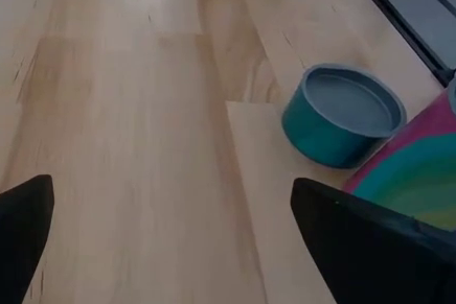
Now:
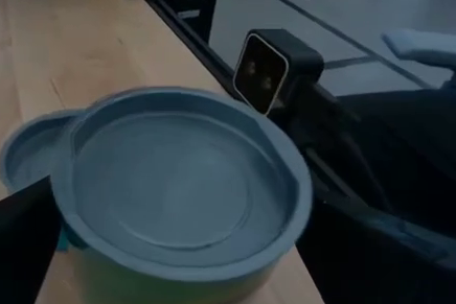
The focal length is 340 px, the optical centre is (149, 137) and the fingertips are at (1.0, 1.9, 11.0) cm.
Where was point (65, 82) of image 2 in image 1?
[294, 36]
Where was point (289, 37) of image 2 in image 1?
out of view
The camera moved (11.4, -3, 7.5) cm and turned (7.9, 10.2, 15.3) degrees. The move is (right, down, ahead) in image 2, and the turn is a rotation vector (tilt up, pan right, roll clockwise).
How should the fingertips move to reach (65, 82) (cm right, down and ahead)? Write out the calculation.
In image 1: (294, 36)
Lens distortion: small
Without the rotation = (294, 36) rotated by (-7.9, -10.2, -15.3) degrees = (201, 65)
Shift in x = 201 − 65 = 136 px
Pixels from centre = 201 − 149 = 52 px
Depth = (focal length × move right − pixels from centre × move ahead) ÷ shift = (340 × 11.4 − 52 × 7.5) ÷ 136 = (3876 − 390) ÷ 136 = 3486 ÷ 136 = 25.6 cm
Right of the camera = (x − centre x) × depth ÷ focal length = (65 − 149) × 25.6 ÷ 340 = -6.3 cm
Down from the camera = (y − centre y) × depth ÷ focal length = (82 − 137) × 25.6 ÷ 340 = -4.1 cm
From the fingertips = (right, down, depth) − fingertips = (-6.3, -4.1, 25.6) − (1.0, 1.9, 11.0) = (-7.3, -6.0, 14.6) cm
Between the fingers? no
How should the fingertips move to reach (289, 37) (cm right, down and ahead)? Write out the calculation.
In image 1: out of view, so can't triangulate
Depth ≈ 20.7 cm
Right of the camera = (x − centre x) × depth ÷ focal length = (289 − 149) × 20.7 ÷ 340 = 8.5 cm
Down from the camera = (y − centre y) × depth ÷ focal length = (37 − 137) × 20.7 ÷ 340 = -6.1 cm
From the fingertips = (right, down, depth) − fingertips = (8.5, -6.1, 20.7) − (1.0, 1.9, 11.0) = (7.5, -8.0, 9.7) cm
Between the fingers? no
